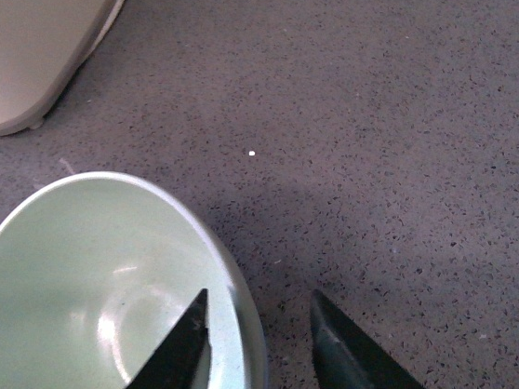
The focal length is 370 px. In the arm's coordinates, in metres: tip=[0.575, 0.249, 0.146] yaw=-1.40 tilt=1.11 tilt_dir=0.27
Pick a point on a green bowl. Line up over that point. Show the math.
Green bowl: pixel (82, 281)
Going straight down, the gripper lands at: (251, 300)
Gap right in the picture: about -0.088 m
Gap up in the picture: about 0.033 m
Picture right, in the arm's axes = (cos(yaw), sin(yaw)) = (cos(-1.40), sin(-1.40)) = (0.170, -0.985)
Picture up, in the arm's axes = (-sin(yaw), cos(yaw)) = (0.985, 0.170)
Move = gap right * picture right + gap up * picture up = -0.088 * (0.170, -0.985) + 0.033 * (0.985, 0.170) = (0.018, 0.092) m
New position = tip + move = (0.575, 0.249) + (0.018, 0.092) = (0.593, 0.341) m
Length of the move = sqrt(0.018^2 + 0.092^2) = 0.094 m
Lined up before the move (within 0.02 m)? 0.094 >= 0.02, so no
